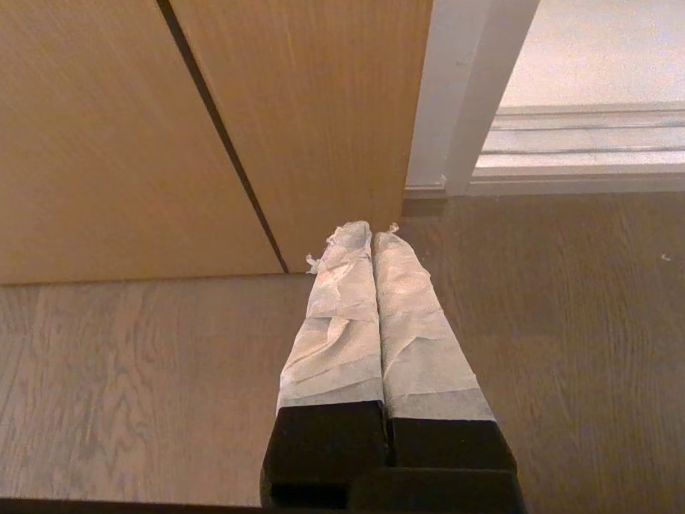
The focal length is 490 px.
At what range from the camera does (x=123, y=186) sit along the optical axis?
18.45 inches

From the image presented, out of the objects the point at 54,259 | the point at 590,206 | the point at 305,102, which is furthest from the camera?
the point at 590,206

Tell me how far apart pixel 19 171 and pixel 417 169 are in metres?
0.469

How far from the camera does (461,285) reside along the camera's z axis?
727 millimetres

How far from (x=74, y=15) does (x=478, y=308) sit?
60.2 cm

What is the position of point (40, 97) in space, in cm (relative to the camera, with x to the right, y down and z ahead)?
(-22.0, -11.6, 34.3)

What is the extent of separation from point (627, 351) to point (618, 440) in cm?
12.1

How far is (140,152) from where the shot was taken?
414 millimetres

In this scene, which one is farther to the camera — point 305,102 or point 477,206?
point 477,206

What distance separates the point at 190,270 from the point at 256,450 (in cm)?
26.9

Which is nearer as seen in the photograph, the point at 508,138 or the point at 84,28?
the point at 84,28

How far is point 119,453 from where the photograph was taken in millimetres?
664

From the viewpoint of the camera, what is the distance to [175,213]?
0.529 m

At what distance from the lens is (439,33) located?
1.480 feet

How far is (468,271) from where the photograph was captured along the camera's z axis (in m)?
0.734

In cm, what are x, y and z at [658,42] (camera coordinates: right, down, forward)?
(48.5, -33.0, 76.8)

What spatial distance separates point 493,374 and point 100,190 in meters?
0.545

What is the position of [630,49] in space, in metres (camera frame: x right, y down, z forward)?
(0.442, -0.320, 0.766)

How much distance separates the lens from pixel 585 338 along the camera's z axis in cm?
69.4

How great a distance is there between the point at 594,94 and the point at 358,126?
0.524m

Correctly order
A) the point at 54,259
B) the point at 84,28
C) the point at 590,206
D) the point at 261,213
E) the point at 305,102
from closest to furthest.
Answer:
1. the point at 84,28
2. the point at 305,102
3. the point at 261,213
4. the point at 54,259
5. the point at 590,206

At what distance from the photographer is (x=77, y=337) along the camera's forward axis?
72.3 centimetres

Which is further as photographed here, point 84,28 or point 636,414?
point 636,414
